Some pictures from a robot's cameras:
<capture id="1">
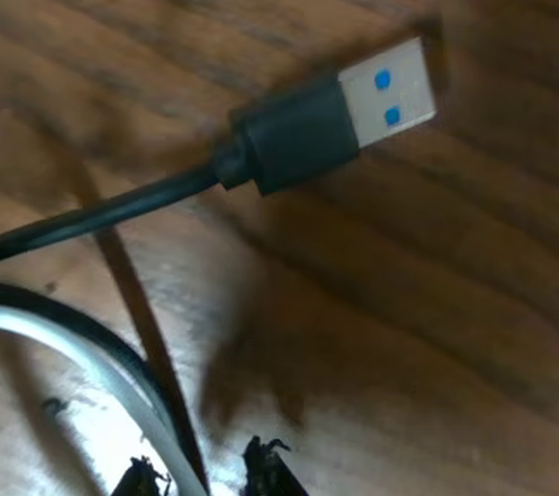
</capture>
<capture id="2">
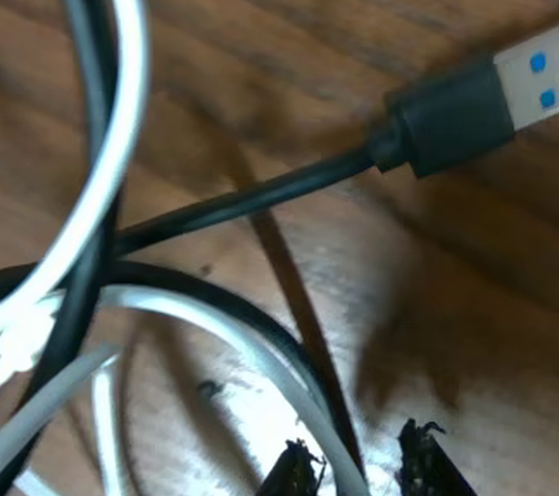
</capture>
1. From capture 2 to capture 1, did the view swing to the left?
no
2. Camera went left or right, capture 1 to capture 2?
left
